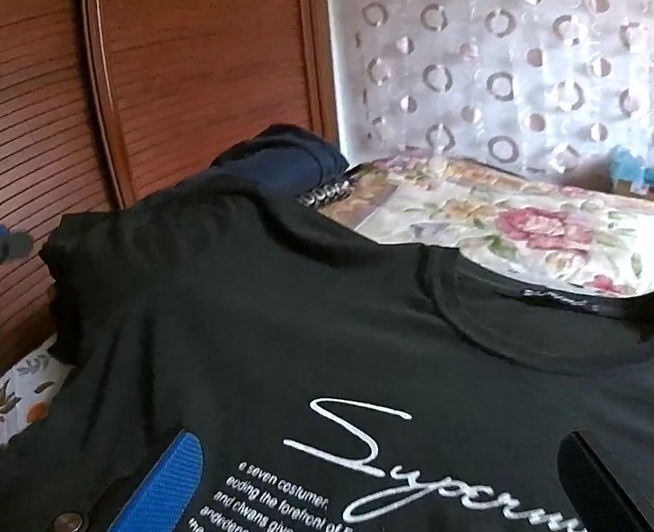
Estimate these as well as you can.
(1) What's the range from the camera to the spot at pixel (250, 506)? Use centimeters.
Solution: 18.9 cm.
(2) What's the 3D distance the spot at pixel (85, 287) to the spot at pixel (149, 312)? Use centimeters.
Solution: 6.6 cm.
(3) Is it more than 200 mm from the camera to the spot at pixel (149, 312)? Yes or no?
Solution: Yes.
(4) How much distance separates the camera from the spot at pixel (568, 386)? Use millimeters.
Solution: 223 mm.
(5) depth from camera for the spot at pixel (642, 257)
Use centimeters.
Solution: 80.8 cm.
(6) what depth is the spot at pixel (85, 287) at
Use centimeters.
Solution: 30.6 cm.
